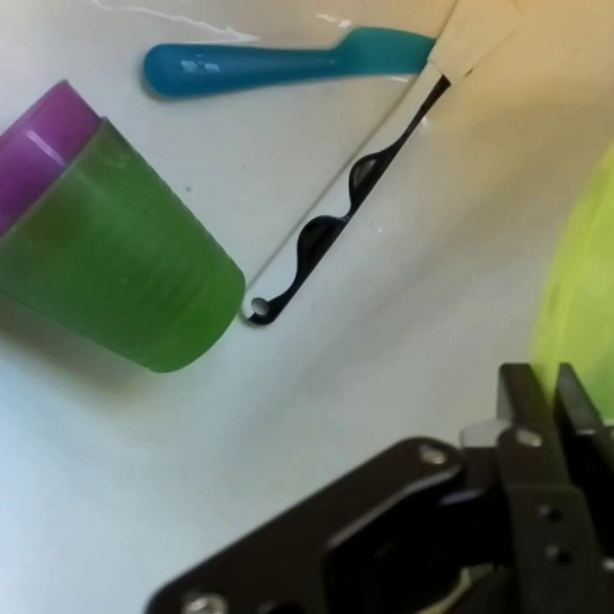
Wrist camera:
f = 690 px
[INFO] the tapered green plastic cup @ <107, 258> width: 8.2 centimetres.
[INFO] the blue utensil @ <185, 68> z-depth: 30.9 centimetres.
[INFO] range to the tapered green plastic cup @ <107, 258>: 24.5 centimetres.
